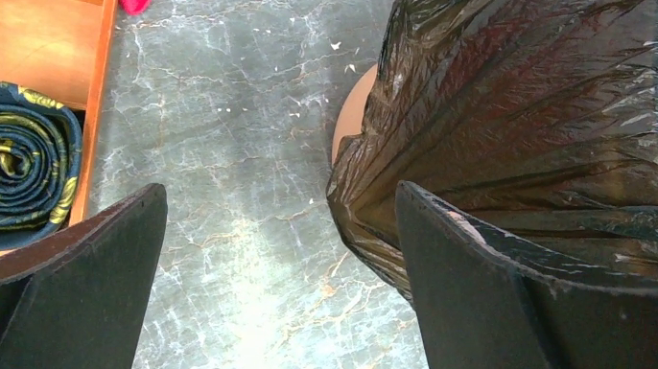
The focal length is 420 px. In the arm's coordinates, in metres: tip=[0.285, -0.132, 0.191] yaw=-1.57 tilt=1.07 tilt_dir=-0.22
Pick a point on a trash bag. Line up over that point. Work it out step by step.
Trash bag: at (513, 116)
Spot straight below the gripper: (195, 197)
Error right in the picture ≈ 0.095 m
Error up in the picture ≈ 0.030 m
Picture right, in the arm's axes = (cos(yaw), sin(yaw)) = (cos(-1.57), sin(-1.57)) = (0.001, -1.000)
Picture up, in the arm's axes = (-sin(yaw), cos(yaw)) = (1.000, 0.001)
Move = error right × picture right + error up × picture up = 0.095 × (0.001, -1.000) + 0.030 × (1.000, 0.001) = (0.030, -0.095) m
Goal = tip + move = (0.285, -0.132) + (0.030, -0.095) = (0.315, -0.227) m
Length of the move = √(0.030² + (-0.095)²) = 0.100 m
Lined up already (within 0.02 m)? 0.100 ≥ 0.02, so no
